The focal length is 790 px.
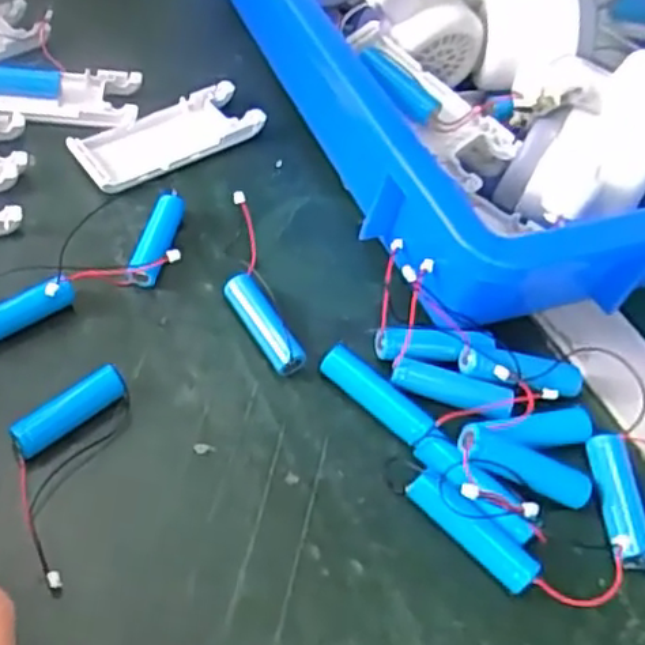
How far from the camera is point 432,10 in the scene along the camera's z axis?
1.403ft

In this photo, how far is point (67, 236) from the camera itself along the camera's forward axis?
14.50 inches

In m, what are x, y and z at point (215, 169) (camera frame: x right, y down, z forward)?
(-0.059, -0.083, 0.420)

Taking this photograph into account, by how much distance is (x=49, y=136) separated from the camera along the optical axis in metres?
0.405

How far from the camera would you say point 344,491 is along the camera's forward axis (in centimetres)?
33.1

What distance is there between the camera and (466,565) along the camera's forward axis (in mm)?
324

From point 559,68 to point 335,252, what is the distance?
0.150 meters

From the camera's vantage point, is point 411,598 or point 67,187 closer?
point 411,598

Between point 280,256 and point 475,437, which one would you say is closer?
point 475,437

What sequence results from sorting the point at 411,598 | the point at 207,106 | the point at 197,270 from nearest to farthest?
the point at 411,598
the point at 197,270
the point at 207,106

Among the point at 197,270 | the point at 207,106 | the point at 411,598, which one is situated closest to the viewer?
the point at 411,598

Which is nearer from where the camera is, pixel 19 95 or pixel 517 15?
pixel 19 95

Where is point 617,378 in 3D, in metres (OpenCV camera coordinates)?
(0.124, 0.022, 0.391)

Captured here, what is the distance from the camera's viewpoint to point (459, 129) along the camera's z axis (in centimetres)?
40.4

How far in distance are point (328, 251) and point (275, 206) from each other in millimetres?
38

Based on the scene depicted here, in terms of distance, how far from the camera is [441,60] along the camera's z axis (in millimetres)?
448

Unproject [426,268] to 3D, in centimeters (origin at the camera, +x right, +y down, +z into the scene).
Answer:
(4.2, -2.5, 36.0)

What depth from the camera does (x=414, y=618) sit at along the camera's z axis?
0.308 metres

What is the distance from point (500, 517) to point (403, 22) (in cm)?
25.4

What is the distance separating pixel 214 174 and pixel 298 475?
0.171 m

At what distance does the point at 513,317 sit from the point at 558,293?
0.071ft

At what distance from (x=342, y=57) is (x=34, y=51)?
188mm

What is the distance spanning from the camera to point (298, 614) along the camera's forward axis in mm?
301
